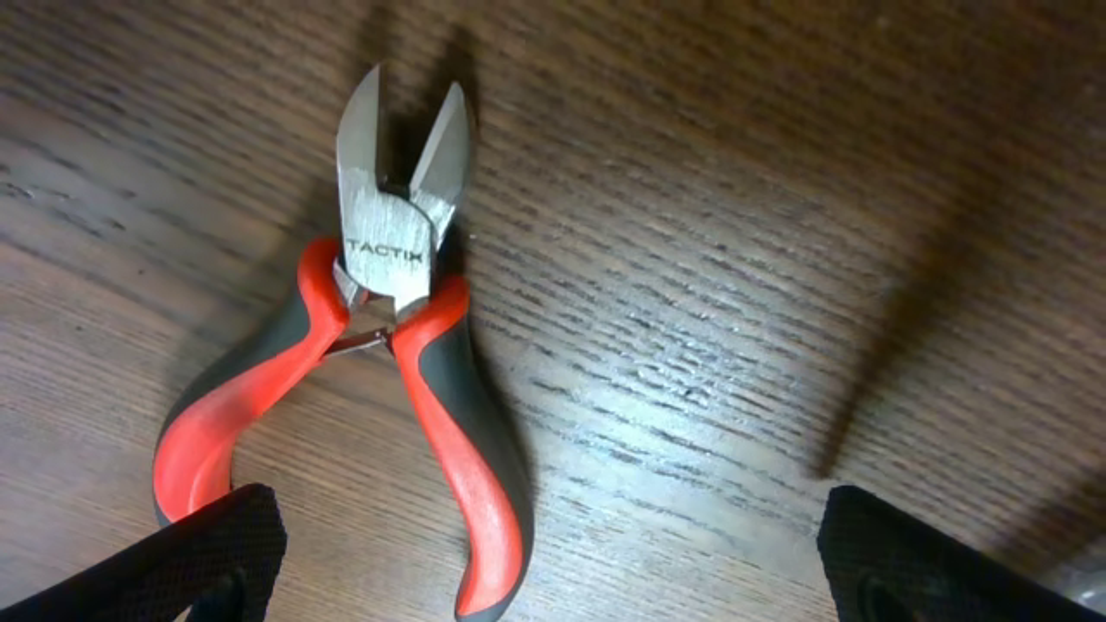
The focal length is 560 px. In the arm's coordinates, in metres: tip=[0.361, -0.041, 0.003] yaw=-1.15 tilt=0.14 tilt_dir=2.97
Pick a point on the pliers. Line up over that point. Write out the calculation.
Pliers: at (374, 265)
Going straight down, the gripper lands at: (553, 455)
Offset right in the picture ~ -0.024 m
Offset up in the picture ~ 0.044 m
Picture right, in the arm's axes = (cos(yaw), sin(yaw)) = (cos(-1.15), sin(-1.15)) = (0.408, -0.913)
Picture up, in the arm's axes = (-sin(yaw), cos(yaw)) = (0.913, 0.408)
Move = offset right * picture right + offset up * picture up = -0.024 * (0.408, -0.913) + 0.044 * (0.913, 0.408) = (0.030, 0.040) m
New position = tip + move = (0.361, -0.041) + (0.030, 0.040) = (0.391, -0.001) m
Distance to move = sqrt(0.030**2 + 0.040**2) = 0.050 m
Lined up to begin with (within 0.02 m)? 0.050 >= 0.02, so no
